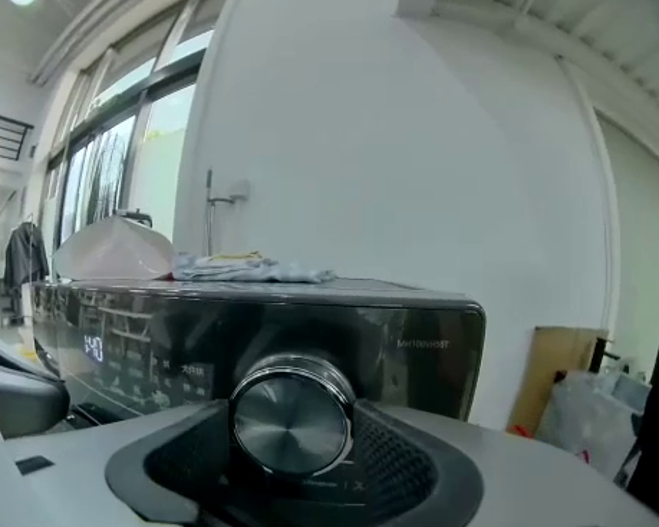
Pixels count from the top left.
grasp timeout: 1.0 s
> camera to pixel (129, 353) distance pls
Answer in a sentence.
The distance from the camera to pixel (129, 353) is 10.7 cm.
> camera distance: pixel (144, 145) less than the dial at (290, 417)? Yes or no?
No
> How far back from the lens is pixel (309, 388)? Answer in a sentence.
Looking through the camera, pixel (309, 388) is about 8.9 cm away.
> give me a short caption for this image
A robot gripper reaches up to the round knob on a dark appliance.
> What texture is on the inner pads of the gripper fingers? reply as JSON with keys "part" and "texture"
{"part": "gripper finger pads", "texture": "small raised bumps or dimples in a grid"}
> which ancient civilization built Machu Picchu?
The Inca
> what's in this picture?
A wrist-camera view of a gripper at the knob of a glossy dark appliance with folded cloth on top, in a white-walled room with tall windows on the left.
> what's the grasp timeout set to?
The grasp timeout is set to 1.0 s.
